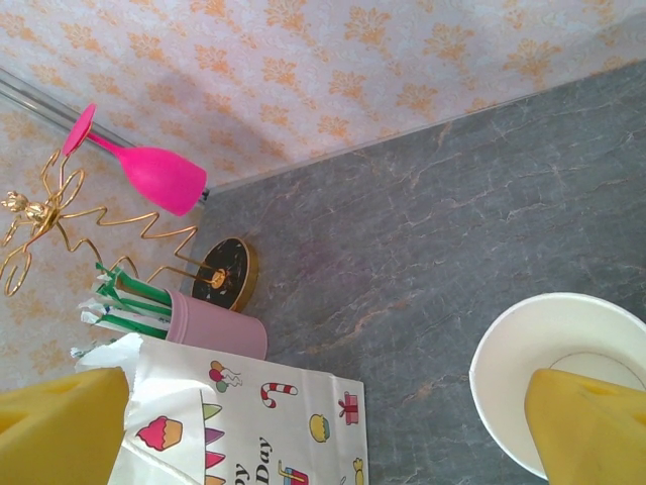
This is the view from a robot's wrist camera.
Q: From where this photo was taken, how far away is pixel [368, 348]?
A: Pixel [368, 348] sits about 18.4 in away.
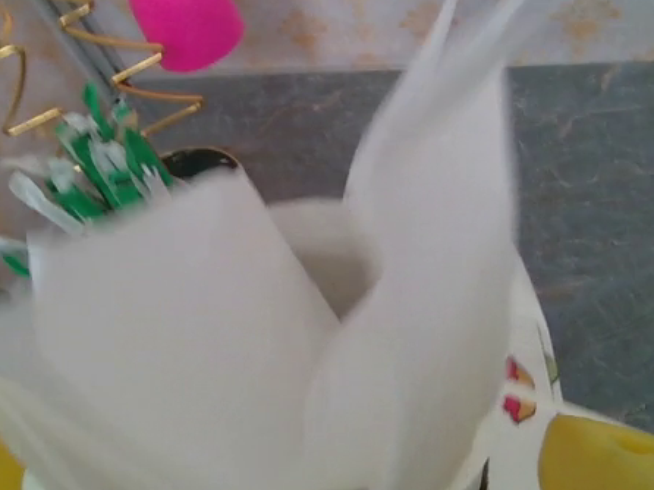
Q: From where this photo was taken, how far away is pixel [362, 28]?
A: Pixel [362, 28] sits about 24.4 in away.
